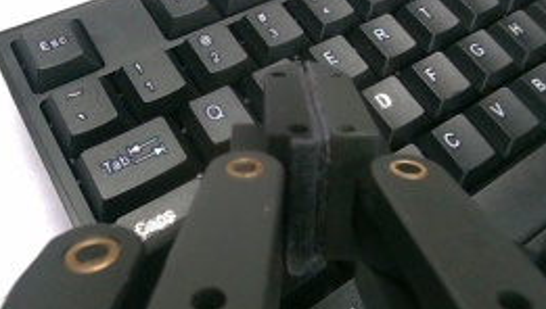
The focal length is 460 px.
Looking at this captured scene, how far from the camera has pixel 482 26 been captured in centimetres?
14.7

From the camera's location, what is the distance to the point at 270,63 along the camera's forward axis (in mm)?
128

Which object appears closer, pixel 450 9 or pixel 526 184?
pixel 526 184

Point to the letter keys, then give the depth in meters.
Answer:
(482, 51), 0.135 meters

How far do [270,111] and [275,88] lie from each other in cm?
1.0

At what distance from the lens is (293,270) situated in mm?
96

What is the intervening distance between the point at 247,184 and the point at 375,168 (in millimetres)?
22

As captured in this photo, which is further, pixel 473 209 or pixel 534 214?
pixel 534 214

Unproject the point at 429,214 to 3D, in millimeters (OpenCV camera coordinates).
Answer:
(23, 9, 67)

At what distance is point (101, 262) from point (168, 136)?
0.05 metres

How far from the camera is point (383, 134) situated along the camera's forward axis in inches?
4.76

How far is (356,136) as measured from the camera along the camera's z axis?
0.269ft

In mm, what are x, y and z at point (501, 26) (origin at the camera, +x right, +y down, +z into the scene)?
(72, -41, 142)

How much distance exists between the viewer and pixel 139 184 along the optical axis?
10.4 cm

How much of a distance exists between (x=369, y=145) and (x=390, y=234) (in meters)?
0.02

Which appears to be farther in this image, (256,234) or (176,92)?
(176,92)

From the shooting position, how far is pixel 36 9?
0.15m

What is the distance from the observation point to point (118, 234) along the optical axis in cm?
6.6
